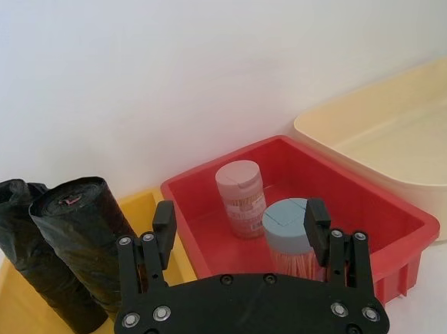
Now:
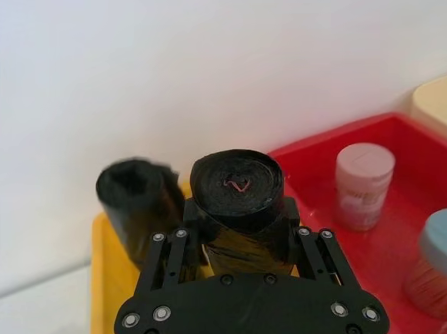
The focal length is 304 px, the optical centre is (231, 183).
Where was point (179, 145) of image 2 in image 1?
[80, 176]
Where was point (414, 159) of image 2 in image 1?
[297, 171]
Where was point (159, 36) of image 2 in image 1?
[44, 88]
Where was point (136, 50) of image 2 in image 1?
[25, 99]
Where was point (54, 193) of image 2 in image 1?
out of view
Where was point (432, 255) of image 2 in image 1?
[268, 237]
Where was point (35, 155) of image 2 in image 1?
out of view
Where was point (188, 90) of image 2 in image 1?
[78, 129]
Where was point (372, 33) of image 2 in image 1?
[242, 73]
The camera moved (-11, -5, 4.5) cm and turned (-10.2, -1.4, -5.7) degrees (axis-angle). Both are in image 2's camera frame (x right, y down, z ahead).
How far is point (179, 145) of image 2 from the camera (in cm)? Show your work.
Same point in image 1: (80, 176)
Lens distortion: small
Corrected for the turn = (80, 176) rotated by (10.2, 1.4, 5.7) degrees = (90, 107)
Disparity in x = 90 - 179 = -89 px
Pixels from centre = 90 - 231 = -141 px
Depth = (focal length · move right - pixels from centre · move ahead) / disparity = (304 · (-11) - (-141) · 4.5) / (-89) = (-3344 - (-634.5)) / (-89) = -2709.5 / (-89) = 30.4 cm
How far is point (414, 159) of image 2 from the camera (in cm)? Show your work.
Same point in image 1: (297, 171)
Lens distortion: small
Corrected for the turn = (297, 171) rotated by (10.2, 1.4, 5.7) degrees = (310, 123)
Disparity in x = 310 - 414 = -104 px
Pixels from centre = 310 - 231 = 79 px
Depth = (focal length · move right - pixels from centre · move ahead) / disparity = (304 · (-11) - 79 · 4.5) / (-104) = (-3344 - 355.5) / (-104) = -3699.5 / (-104) = 35.6 cm
